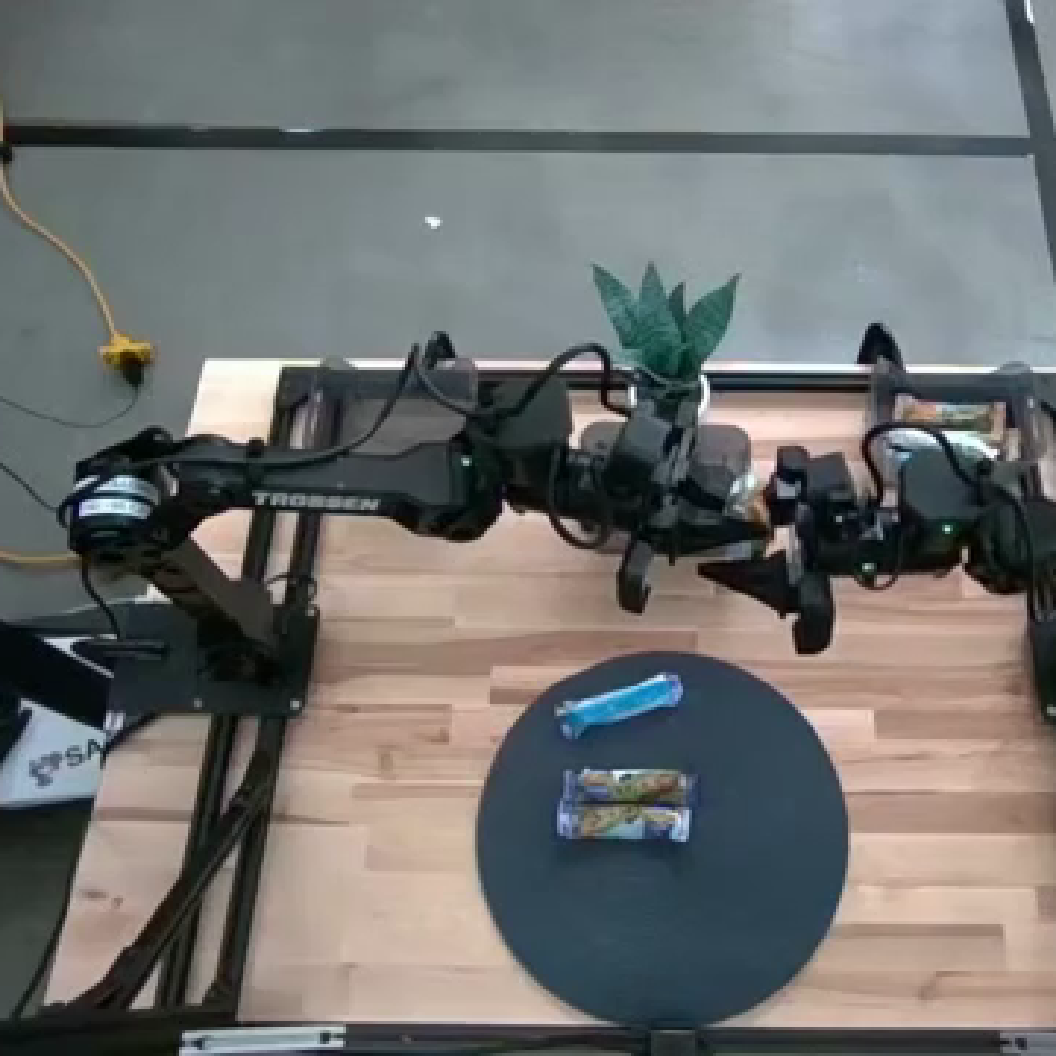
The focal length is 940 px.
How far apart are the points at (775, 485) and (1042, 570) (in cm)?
21.9
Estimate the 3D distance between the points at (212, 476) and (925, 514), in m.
0.510
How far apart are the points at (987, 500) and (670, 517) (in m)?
0.231
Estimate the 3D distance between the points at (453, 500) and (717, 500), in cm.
20.5
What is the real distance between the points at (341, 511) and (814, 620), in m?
0.369
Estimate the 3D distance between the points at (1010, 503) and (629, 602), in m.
0.319
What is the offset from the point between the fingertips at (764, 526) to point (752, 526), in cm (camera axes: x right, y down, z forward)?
-1.0, 0.0, -0.9
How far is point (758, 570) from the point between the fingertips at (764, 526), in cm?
3.5
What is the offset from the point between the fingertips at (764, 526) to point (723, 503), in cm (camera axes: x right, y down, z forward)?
-3.2, -1.8, 0.3
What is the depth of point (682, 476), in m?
0.742
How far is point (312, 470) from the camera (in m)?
0.695
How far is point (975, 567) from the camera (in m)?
0.721
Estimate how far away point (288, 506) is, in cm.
69.8
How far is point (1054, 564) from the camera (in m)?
0.727
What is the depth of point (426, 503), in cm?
71.6
